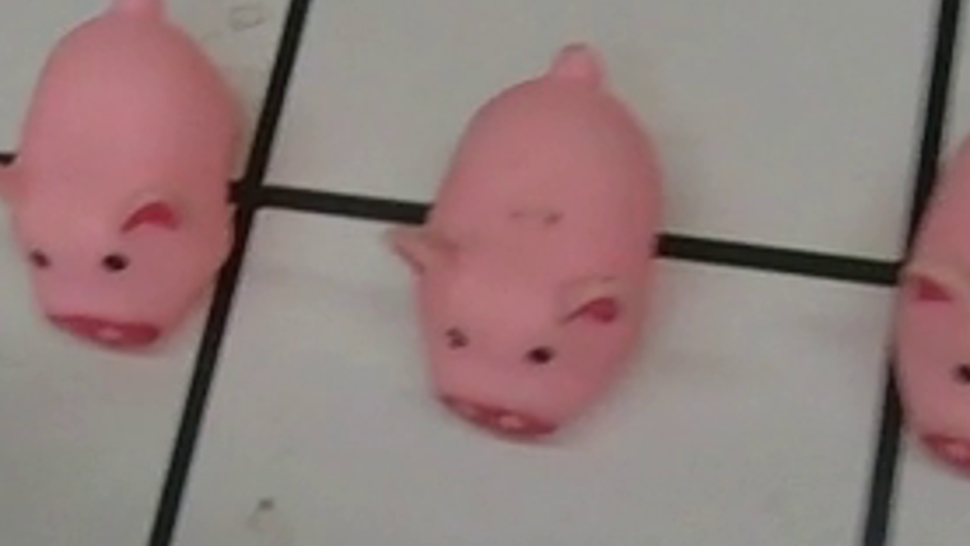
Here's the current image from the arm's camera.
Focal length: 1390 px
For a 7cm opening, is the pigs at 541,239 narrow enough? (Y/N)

Y

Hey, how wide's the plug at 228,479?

can't see any plug

